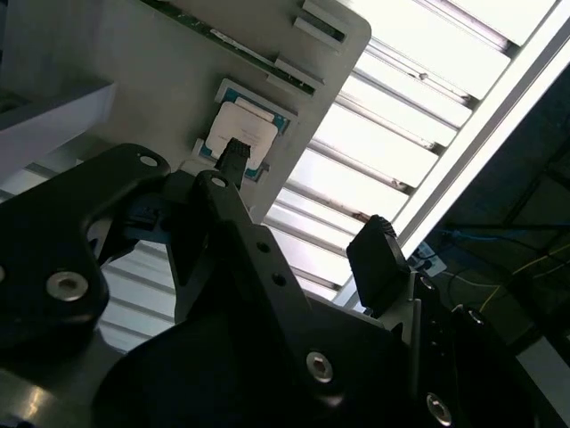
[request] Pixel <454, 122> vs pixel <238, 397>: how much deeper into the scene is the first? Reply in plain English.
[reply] Roughly 202 mm farther from the camera.
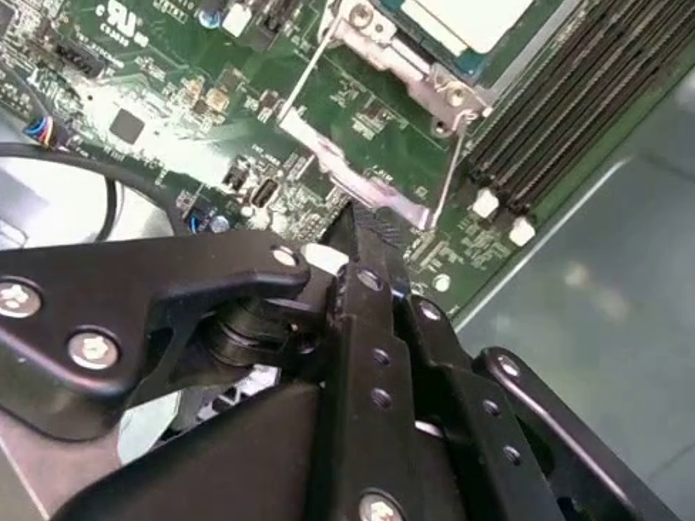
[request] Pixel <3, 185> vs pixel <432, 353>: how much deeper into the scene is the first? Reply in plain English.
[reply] Roughly 127 mm farther from the camera.
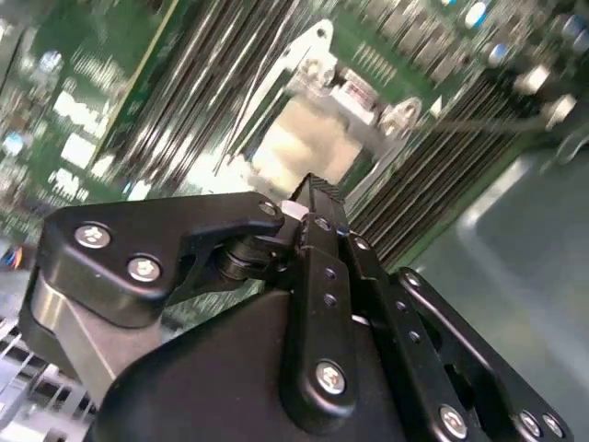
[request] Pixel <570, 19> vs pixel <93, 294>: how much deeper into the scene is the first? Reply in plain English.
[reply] Roughly 96 mm farther from the camera.
